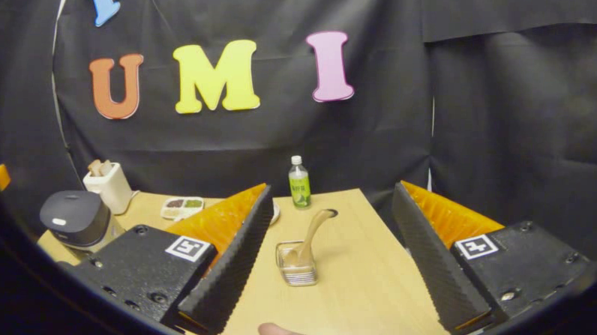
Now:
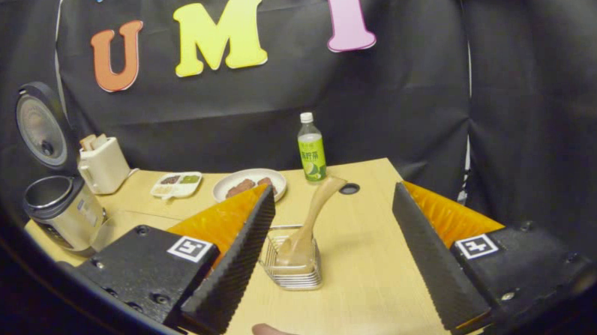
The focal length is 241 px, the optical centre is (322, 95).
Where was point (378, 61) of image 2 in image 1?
[355, 107]
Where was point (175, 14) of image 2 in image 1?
[175, 53]
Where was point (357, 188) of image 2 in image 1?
[335, 212]
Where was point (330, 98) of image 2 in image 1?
[313, 139]
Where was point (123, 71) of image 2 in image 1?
[123, 101]
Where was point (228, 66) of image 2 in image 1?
[224, 107]
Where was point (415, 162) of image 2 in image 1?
[383, 190]
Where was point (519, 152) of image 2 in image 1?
[472, 185]
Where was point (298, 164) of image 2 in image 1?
[288, 193]
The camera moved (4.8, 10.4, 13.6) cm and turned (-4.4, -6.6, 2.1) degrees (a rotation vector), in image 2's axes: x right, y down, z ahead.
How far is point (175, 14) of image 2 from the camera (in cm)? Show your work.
Match in image 1: (175, 53)
Lens distortion: too large to triangulate
Estimated depth ≈ 70.7 cm
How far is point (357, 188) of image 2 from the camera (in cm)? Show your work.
Match in image 1: (335, 212)
Lens distortion: too large to triangulate
Estimated depth ≈ 52.4 cm
